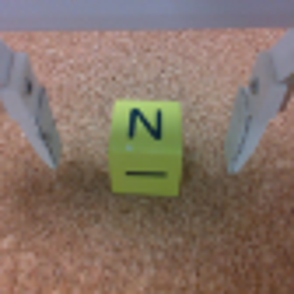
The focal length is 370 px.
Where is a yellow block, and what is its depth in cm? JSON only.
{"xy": [145, 148], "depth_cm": 17.0}
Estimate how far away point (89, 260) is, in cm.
17.2
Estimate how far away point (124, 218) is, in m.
0.186
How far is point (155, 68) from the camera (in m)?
0.264
